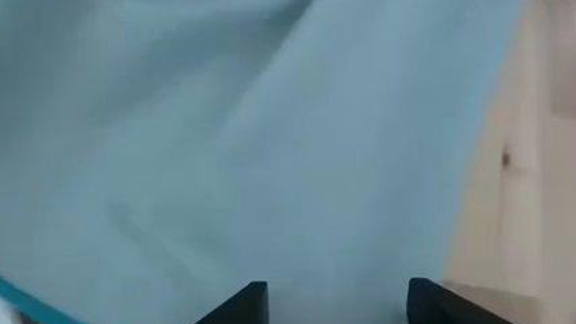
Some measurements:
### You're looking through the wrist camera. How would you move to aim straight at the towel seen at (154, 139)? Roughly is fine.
left: 6 centimeters; up: 3 centimeters

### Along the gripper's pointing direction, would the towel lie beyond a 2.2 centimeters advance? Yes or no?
yes

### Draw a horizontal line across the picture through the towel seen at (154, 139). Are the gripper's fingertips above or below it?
below

